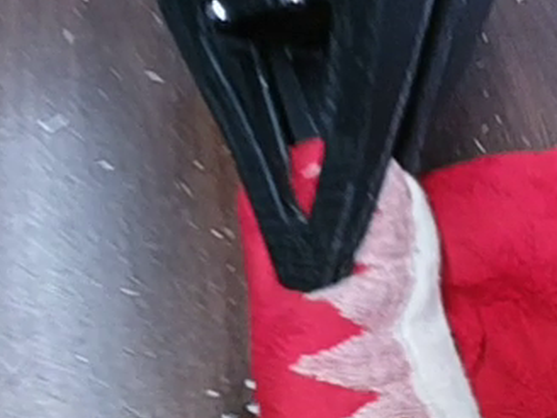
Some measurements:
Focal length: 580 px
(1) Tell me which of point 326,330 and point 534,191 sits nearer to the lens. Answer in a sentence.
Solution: Of point 326,330 and point 534,191, the one in front from the camera's view is point 326,330.
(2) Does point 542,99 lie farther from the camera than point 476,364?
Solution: Yes
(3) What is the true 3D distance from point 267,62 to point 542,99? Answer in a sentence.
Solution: The vector from point 267,62 to point 542,99 has a length of 10.0 centimetres.
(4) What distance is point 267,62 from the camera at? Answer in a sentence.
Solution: In this image, the depth of point 267,62 is roughly 13.1 centimetres.
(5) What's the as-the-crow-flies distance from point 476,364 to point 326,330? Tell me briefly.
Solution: Straight-line distance, point 476,364 to point 326,330: 4.7 centimetres.
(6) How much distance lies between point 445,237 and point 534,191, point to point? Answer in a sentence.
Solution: distance from point 445,237 to point 534,191 is roughly 3.3 centimetres
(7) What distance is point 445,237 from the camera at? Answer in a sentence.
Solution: Point 445,237 has a depth from the camera of 13.9 centimetres.
